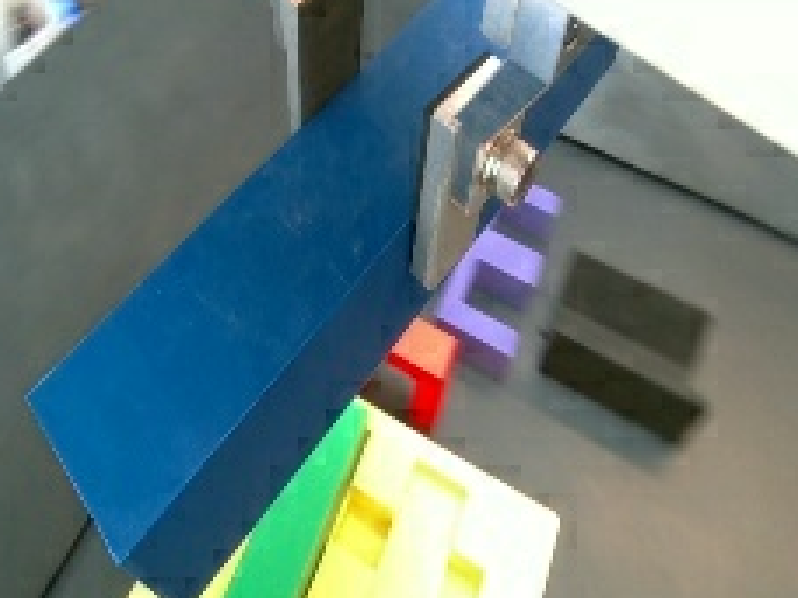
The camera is 16.1 inches above the table.
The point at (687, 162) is 0.8 inches above the table.
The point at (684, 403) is 1.6 inches above the table.
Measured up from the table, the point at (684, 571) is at 0.0 inches.
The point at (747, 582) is 0.0 inches above the table.
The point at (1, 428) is 2.7 inches above the table.
